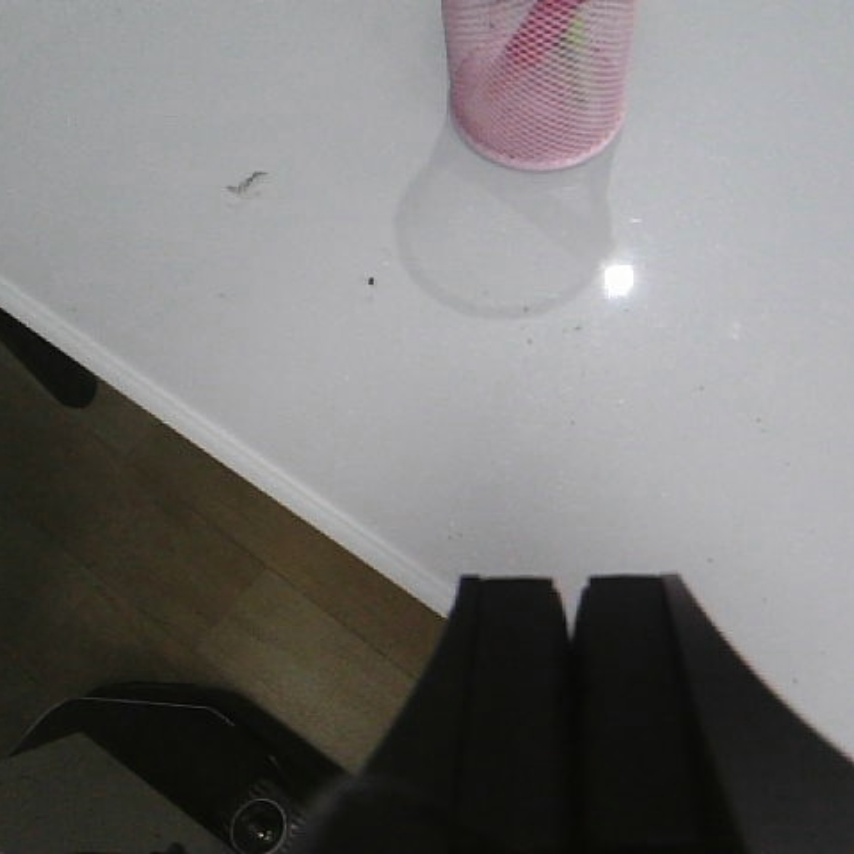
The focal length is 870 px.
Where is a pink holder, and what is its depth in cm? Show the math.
Location: (536, 66)
Endpoints: (451, 85), (623, 85)
Size in pixels = 623 - 451 = 172 px
Real size ~ 7.3 cm
Distance from the camera = focal length * real size / size in pixels = 870 * 7.3 / 172 = 36.9 cm
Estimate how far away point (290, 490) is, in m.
0.324
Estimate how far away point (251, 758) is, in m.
0.935
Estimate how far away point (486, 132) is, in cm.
37.9
